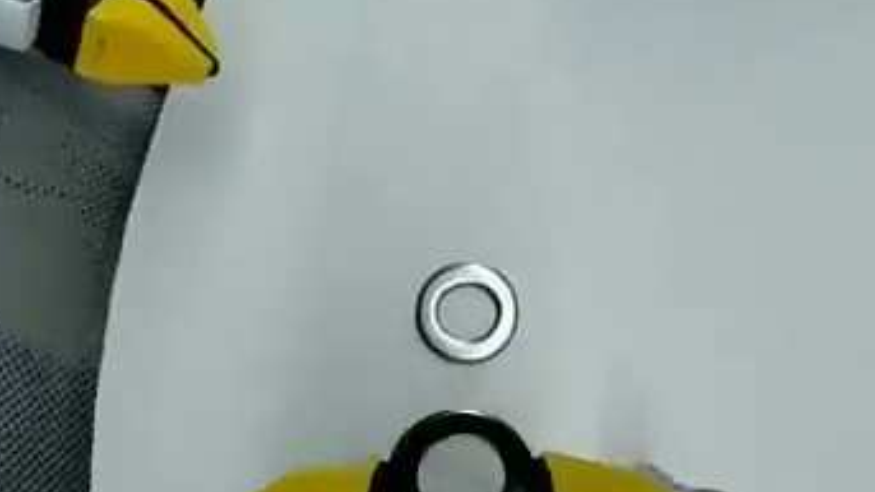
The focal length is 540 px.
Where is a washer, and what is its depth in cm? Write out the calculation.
Pixel: (450, 279)
Edge pixels: (466, 263), (466, 363)
Size in pixels = 363 - 263 = 100 px
Actual size ≈ 3.7 cm
Depth = focal length * actual size / size in pixels = 540 * 3.7 / 100 = 20.0 cm
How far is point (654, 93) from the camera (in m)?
0.229
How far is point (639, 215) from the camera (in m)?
0.205
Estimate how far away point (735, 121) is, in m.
0.222
